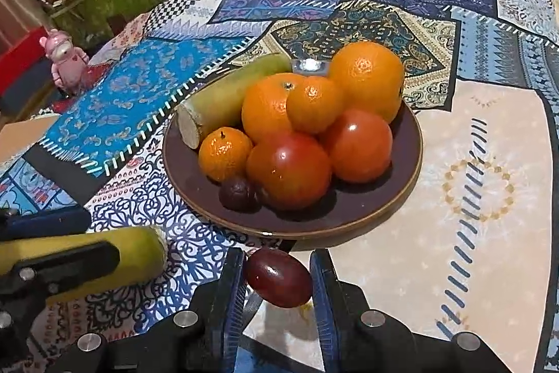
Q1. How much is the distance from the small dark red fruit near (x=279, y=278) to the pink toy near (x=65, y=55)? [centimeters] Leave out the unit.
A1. 101

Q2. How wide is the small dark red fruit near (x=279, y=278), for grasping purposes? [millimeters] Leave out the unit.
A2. 19

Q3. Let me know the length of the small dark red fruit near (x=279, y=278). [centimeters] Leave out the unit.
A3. 3

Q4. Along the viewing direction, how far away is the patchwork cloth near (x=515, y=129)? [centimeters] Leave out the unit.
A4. 20

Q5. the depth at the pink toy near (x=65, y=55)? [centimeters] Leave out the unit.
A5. 76

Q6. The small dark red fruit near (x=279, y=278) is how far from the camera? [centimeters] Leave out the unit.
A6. 11

